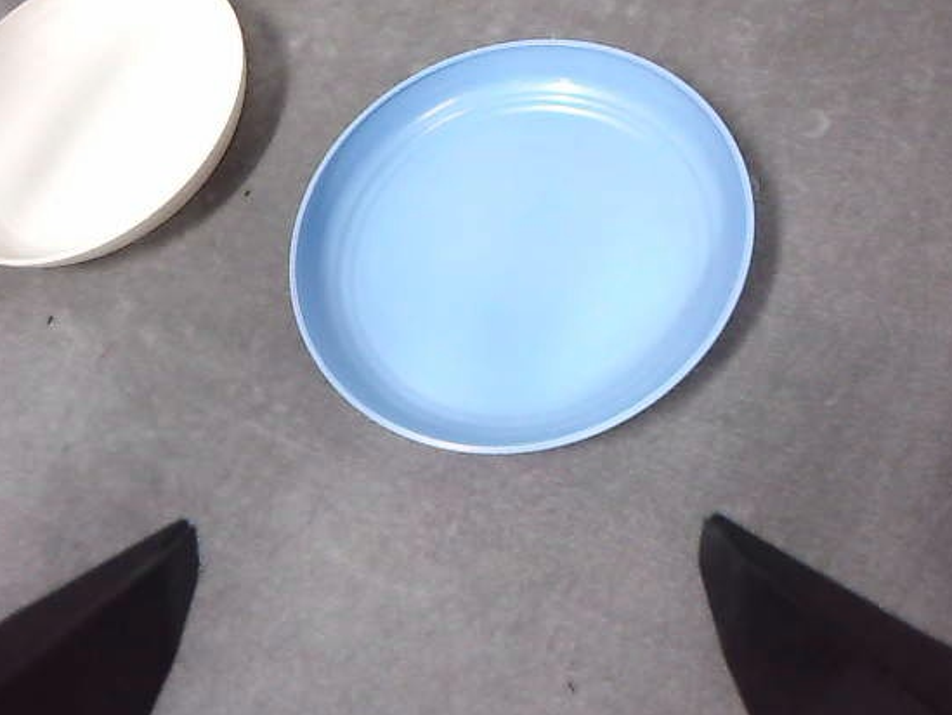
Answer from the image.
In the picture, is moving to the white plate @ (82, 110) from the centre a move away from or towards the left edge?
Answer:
towards
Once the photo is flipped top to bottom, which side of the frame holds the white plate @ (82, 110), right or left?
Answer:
left
